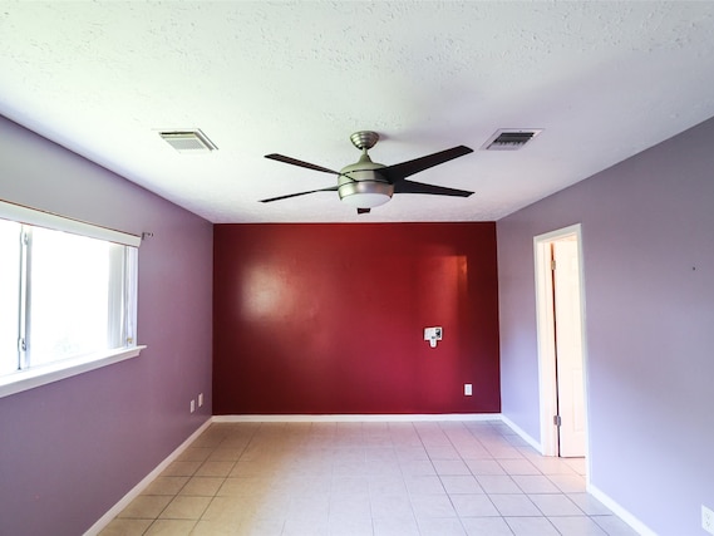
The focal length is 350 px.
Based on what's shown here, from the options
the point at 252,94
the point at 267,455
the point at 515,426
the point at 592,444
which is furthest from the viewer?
the point at 515,426

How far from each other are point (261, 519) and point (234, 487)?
1.57 ft

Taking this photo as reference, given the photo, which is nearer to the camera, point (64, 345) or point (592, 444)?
point (64, 345)

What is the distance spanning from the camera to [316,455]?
3.29 meters

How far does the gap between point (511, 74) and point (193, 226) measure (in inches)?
129

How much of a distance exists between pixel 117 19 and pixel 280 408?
3958 mm

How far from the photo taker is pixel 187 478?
282 centimetres

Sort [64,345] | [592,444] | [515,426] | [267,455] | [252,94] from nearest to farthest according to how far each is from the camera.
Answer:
[252,94] → [64,345] → [592,444] → [267,455] → [515,426]

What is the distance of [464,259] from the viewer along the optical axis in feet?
14.4

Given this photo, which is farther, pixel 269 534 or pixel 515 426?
pixel 515 426

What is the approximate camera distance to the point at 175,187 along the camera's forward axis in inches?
106

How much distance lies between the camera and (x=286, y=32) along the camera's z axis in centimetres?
111

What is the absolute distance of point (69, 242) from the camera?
6.77 feet

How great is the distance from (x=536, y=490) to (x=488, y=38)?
308cm

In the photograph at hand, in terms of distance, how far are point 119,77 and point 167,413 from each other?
9.09 feet

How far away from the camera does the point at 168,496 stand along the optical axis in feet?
8.41

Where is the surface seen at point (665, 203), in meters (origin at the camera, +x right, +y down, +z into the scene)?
(1.73, -0.36, 2.07)

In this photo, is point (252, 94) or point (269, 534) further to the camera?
point (269, 534)

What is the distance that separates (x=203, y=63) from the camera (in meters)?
1.24

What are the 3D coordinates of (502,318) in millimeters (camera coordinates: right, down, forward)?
(1706, 593, 4256)

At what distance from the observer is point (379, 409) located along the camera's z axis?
166 inches

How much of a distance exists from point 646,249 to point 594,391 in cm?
111

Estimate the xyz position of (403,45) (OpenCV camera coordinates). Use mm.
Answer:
(153, -744, 1194)
